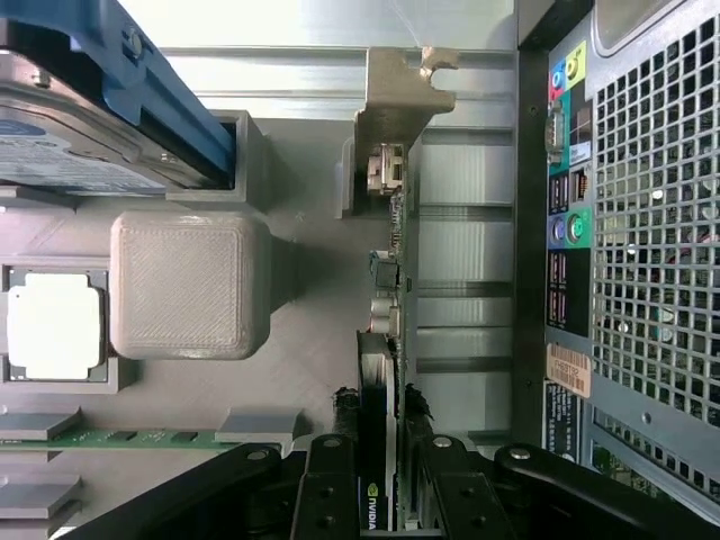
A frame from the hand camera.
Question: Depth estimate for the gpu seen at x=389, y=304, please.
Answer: 0.156 m

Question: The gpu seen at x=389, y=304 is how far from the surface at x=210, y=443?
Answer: 0.114 m

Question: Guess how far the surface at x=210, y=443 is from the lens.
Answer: 0.202 m

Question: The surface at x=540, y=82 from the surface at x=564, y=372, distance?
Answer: 0.135 m

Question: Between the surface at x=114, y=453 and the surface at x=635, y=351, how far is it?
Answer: 0.236 m

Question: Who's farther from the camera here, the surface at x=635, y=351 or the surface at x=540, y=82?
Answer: The surface at x=540, y=82

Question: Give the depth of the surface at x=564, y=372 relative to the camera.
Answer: 0.195 m

